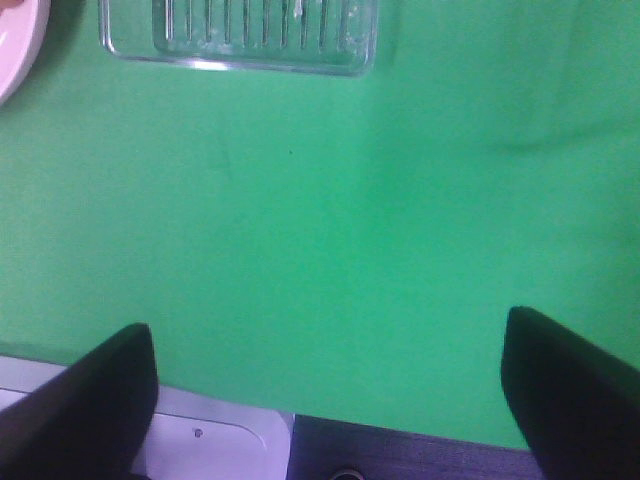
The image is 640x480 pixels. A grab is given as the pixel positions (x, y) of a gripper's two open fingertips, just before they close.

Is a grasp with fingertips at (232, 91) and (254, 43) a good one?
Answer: Yes

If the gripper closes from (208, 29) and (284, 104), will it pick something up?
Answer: Yes

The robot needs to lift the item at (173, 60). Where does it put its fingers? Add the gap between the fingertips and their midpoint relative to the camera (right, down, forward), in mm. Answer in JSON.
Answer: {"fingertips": [[244, 91], [245, 43]], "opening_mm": 26, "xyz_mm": [-43, -88, 288]}

